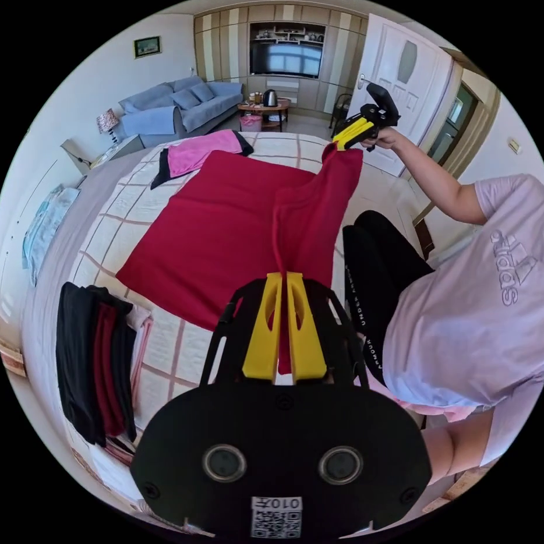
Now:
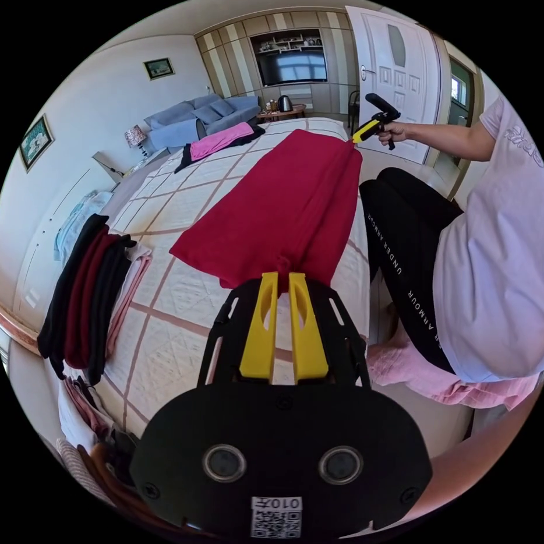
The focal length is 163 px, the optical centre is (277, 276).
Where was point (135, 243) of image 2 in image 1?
[131, 306]
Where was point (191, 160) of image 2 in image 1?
[170, 176]
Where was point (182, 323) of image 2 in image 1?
hidden
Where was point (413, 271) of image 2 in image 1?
[374, 325]
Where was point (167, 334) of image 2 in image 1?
hidden
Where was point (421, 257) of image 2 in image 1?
[383, 316]
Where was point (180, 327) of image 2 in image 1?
hidden
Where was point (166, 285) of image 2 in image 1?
[182, 355]
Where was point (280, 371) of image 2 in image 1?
hidden
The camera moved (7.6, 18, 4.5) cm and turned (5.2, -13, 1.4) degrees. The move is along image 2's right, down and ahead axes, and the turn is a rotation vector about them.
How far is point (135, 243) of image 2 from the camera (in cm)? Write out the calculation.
In image 1: (131, 306)
Lens distortion: too large to triangulate
Estimated depth ~ 28.8 cm
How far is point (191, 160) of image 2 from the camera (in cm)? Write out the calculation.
In image 1: (170, 176)
Lens distortion: too large to triangulate
Estimated depth ~ 55.3 cm
